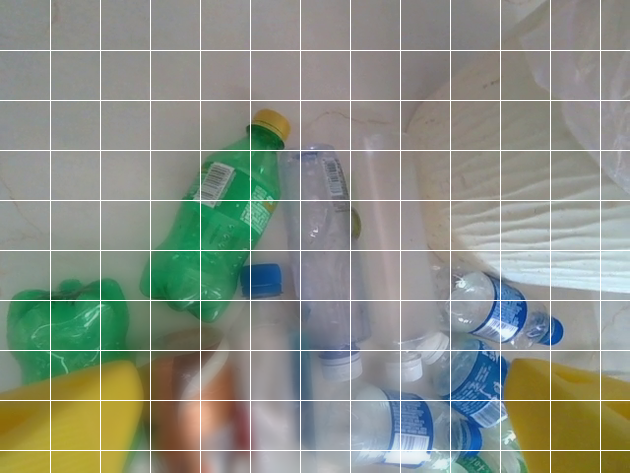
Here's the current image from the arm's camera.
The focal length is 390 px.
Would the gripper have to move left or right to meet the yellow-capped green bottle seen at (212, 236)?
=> To grasp the yellow-capped green bottle seen at (212, 236), the jaws have to slide left.
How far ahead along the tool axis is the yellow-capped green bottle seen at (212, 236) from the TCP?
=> The gripper's remaining advance to be level with the yellow-capped green bottle seen at (212, 236) is 0.158 metres.
